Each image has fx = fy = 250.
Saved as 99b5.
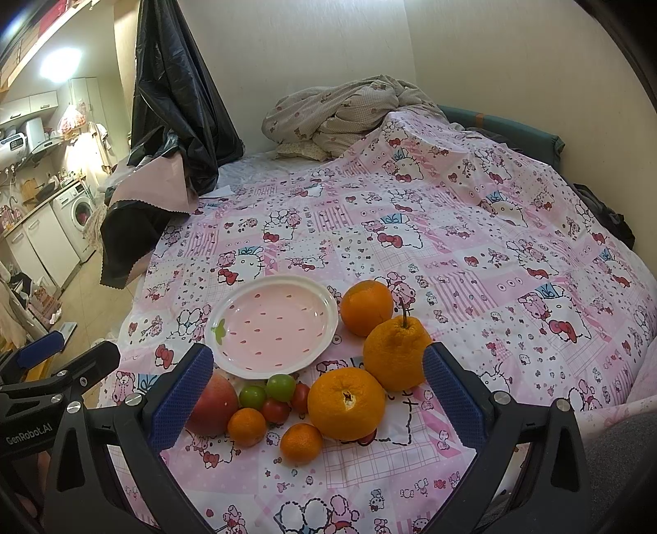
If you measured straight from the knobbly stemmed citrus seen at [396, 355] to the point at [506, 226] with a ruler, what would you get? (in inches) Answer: 18.4 inches
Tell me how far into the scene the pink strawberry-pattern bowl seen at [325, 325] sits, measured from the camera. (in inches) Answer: 14.0 inches
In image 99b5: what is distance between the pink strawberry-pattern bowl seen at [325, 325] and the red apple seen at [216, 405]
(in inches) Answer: 7.3 inches
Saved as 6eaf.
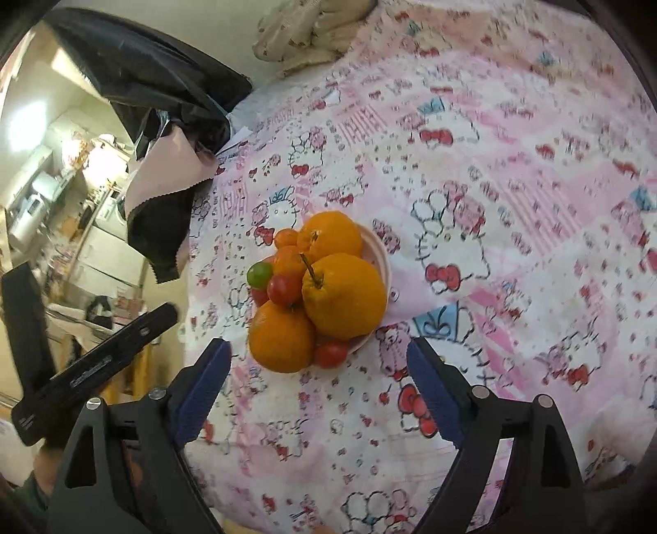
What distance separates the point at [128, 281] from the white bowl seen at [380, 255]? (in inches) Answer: 107.5 inches
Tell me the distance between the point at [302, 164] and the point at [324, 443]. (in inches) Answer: 18.6 inches
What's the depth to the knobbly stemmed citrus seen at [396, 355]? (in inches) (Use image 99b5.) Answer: 9.3 inches
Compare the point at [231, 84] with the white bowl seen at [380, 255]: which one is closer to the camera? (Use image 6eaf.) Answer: the white bowl seen at [380, 255]
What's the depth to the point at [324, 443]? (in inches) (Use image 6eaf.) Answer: 9.2 inches
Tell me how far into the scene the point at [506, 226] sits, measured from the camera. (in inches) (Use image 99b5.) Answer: 18.3 inches
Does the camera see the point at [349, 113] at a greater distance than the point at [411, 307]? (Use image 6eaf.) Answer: yes
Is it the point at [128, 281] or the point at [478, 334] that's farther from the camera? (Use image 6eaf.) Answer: the point at [128, 281]
